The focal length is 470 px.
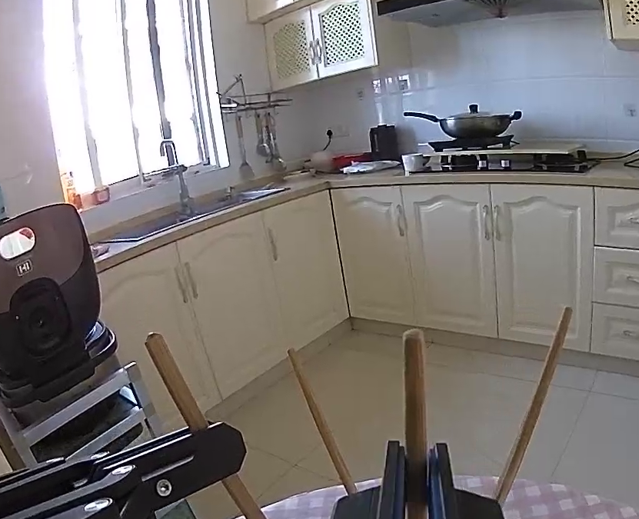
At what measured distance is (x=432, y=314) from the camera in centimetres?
209.2

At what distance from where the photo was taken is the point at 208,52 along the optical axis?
2.346 metres

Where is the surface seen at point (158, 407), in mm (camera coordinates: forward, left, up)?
(1593, 597, -502)

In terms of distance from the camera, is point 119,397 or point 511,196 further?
point 511,196

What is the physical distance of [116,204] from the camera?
2.082 metres

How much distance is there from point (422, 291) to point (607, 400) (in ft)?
3.084

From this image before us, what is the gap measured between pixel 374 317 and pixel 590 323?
105.6 cm

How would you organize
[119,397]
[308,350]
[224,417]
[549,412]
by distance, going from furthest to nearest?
[308,350]
[224,417]
[549,412]
[119,397]

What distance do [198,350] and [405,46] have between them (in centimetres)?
179.8

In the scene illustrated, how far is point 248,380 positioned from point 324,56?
166.4 cm

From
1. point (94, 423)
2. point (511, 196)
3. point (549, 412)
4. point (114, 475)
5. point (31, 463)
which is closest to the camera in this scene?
point (114, 475)

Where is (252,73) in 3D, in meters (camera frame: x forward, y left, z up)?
(2.562, 0.413, 1.064)

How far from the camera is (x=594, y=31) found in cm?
168.1

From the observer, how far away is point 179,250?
5.478 ft

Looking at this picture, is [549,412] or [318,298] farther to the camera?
[318,298]

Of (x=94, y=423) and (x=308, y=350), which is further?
(x=308, y=350)

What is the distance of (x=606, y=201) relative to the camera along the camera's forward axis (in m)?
1.430

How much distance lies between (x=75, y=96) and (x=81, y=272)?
1.586m

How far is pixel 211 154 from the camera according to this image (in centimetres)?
249.4

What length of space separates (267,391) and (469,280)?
982 millimetres

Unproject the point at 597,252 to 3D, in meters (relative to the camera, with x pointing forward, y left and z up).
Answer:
(1.497, -0.985, 0.054)

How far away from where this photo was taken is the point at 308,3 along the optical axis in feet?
7.553

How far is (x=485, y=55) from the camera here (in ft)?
6.801
